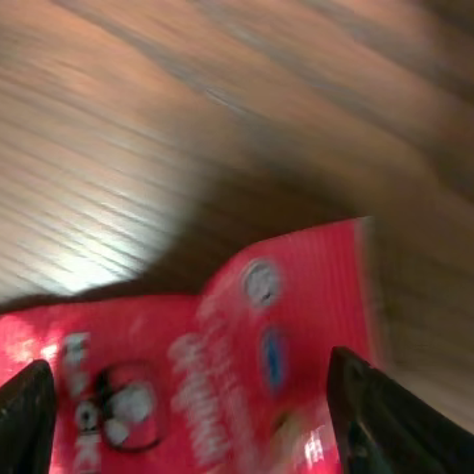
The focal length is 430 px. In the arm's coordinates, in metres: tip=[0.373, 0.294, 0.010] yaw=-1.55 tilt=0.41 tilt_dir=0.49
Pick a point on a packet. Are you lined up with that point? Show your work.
Packet: pixel (190, 373)
Where the gripper would land: (181, 390)
Gap right in the picture ≈ 0.001 m
Gap up in the picture ≈ 0.004 m
Picture right, in the arm's axes = (cos(yaw), sin(yaw)) = (cos(-1.55), sin(-1.55)) = (0.021, -1.000)
Picture up, in the arm's axes = (-sin(yaw), cos(yaw)) = (1.000, 0.021)
Move = gap right × picture right + gap up × picture up = 0.001 × (0.021, -1.000) + 0.004 × (1.000, 0.021) = (0.004, -0.001) m
New position = tip + move = (0.373, 0.294) + (0.004, -0.001) = (0.377, 0.293) m
Distance to move = √(0.004² + (-0.001)²) = 0.004 m
Lined up (within 0.02 m)? 0.004 < 0.02, so yes
